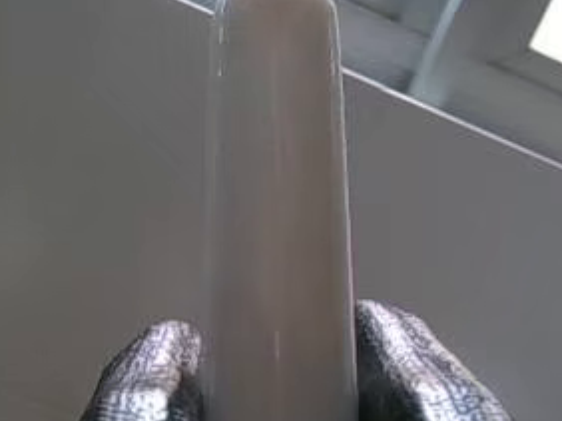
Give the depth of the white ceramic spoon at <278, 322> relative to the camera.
roughly 9.0cm
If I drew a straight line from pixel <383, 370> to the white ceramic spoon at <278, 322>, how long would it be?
roughly 1.3cm
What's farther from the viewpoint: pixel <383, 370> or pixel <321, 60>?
pixel <321, 60>
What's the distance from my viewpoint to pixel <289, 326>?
roughly 9.0cm
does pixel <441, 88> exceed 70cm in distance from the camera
nope
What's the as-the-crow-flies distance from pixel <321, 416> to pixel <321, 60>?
roughly 4.9cm
